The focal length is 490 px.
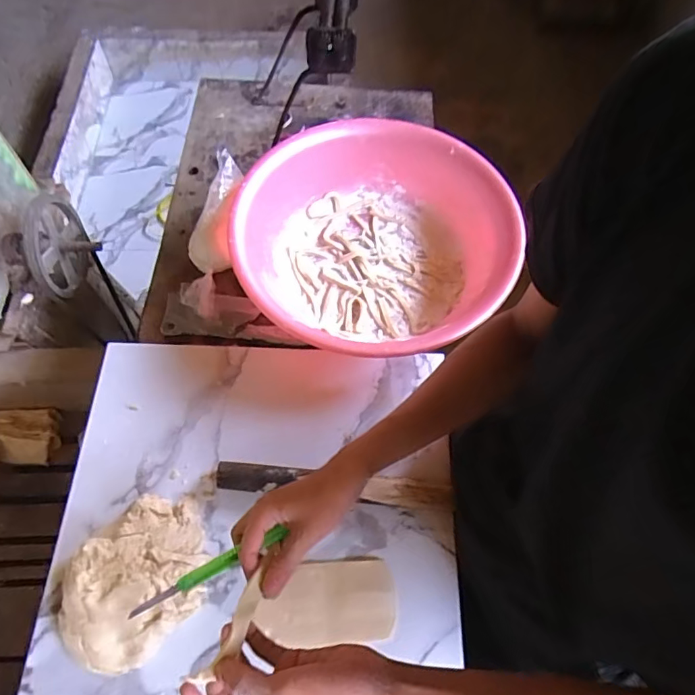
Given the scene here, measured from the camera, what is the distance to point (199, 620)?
56.9 cm

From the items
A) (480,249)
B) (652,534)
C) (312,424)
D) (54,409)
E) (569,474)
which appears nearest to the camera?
(652,534)

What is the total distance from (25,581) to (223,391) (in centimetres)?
63.5

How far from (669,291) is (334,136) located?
26.27 inches

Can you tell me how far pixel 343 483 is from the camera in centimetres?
45.4

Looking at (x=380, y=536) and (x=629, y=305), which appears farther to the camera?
(x=380, y=536)

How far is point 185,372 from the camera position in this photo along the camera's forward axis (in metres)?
0.709

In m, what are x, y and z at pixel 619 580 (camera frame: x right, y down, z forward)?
(0.163, 0.140, 0.292)

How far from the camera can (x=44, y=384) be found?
0.944m

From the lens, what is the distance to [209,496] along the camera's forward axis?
63.0cm

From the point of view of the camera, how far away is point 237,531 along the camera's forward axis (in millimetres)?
479

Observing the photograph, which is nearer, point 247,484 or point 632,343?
point 632,343

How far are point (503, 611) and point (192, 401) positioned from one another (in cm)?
47.6

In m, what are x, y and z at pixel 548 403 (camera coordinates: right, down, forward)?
(0.158, 0.044, 0.383)

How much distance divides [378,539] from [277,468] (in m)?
0.156

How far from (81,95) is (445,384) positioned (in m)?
2.200

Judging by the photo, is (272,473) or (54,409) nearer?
(272,473)

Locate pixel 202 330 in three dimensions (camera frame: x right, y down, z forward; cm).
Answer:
(-22.3, -2.6, 74.5)

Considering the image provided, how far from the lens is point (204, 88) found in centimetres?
99.2

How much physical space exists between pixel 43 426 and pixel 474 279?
92.5 cm

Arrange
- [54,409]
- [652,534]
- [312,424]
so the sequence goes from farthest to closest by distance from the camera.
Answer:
[54,409]
[312,424]
[652,534]

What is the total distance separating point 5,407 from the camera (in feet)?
3.413

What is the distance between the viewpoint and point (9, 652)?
886mm
